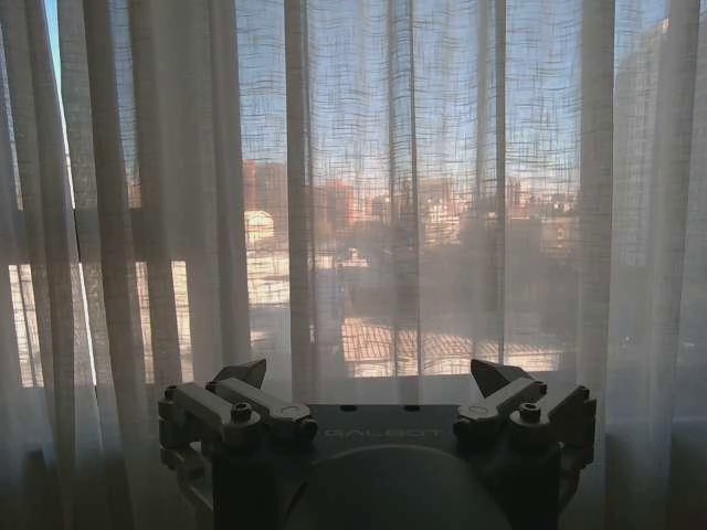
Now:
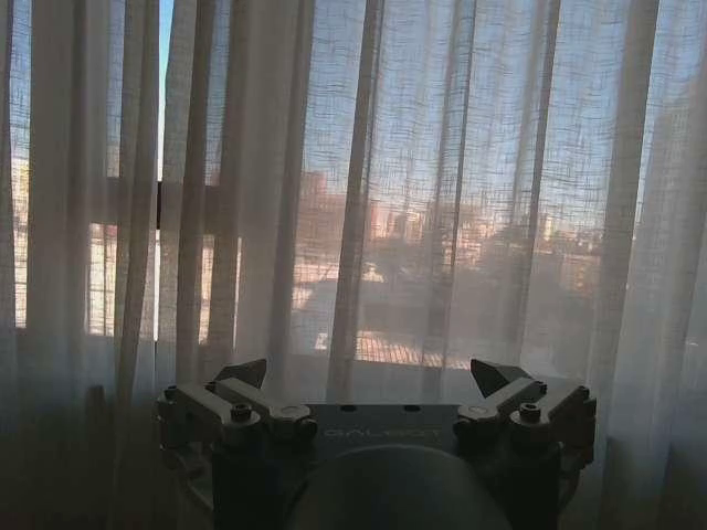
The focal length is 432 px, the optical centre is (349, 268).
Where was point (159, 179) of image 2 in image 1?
[73, 209]
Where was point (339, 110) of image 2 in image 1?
[270, 110]
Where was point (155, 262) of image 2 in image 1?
[82, 304]
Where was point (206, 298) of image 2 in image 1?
[146, 342]
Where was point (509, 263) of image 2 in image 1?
[480, 261]
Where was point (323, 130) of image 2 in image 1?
[254, 135]
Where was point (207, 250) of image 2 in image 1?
[140, 285]
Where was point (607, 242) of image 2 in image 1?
[584, 226]
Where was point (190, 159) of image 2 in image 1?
[104, 184]
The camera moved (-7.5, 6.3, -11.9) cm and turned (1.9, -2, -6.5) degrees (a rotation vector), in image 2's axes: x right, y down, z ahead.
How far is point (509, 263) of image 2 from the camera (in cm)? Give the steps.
Same point in image 1: (480, 261)
Lens distortion: small
Without the rotation = (480, 261) rotated by (-1.9, 2, 6.5) degrees = (496, 291)
Parallax in y = 291 - 263 = 28 px
Pixels from centre = 291 - 268 = 23 px
Depth = (focal length * move down - pixels from centre * move ahead) / parallax = (432 * 6.3 - 23 * (-11.9)) / 28 = (2721.6 - (-273.7)) / 28 = 2995.3 / 28 = 107.0 cm
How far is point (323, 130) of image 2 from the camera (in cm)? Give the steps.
Same point in image 1: (254, 135)
Lens distortion: small
Without the rotation = (254, 135) rotated by (-1.9, 2, 6.5) degrees = (285, 142)
Parallax in x = 285 - 323 = -38 px
Pixels from centre = 285 - 349 = -64 px
Depth = (focal length * move right - pixels from centre * move ahead) / parallax = (432 * (-7.5) - (-64) * (-11.9)) / (-38) = (-3240 - 761.6) / (-38) = -4001.6 / (-38) = 105.3 cm
